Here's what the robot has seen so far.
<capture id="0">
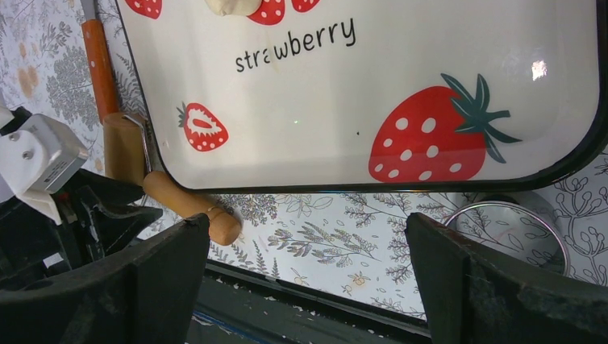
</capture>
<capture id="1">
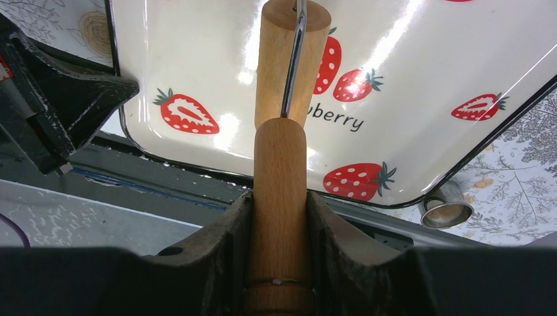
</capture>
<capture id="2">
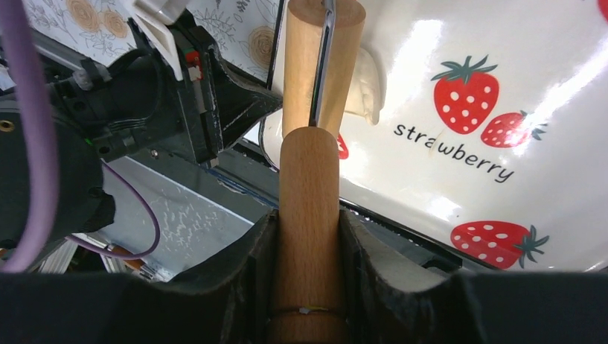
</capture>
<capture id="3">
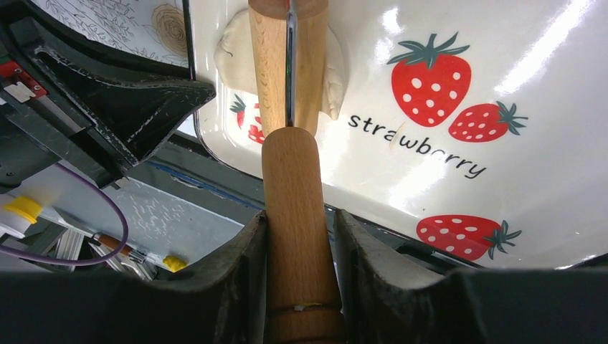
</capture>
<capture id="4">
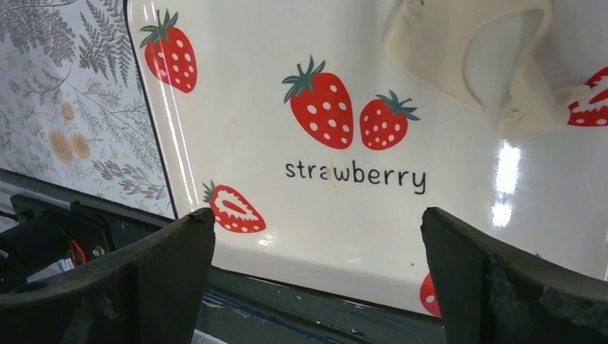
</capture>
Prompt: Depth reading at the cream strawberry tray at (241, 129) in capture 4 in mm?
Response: 311 millimeters

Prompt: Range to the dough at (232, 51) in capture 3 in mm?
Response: 213 millimeters

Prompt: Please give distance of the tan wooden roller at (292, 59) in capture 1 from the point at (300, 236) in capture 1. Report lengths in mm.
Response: 96 millimeters

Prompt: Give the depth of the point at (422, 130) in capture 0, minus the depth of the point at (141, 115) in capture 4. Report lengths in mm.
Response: -155 millimeters

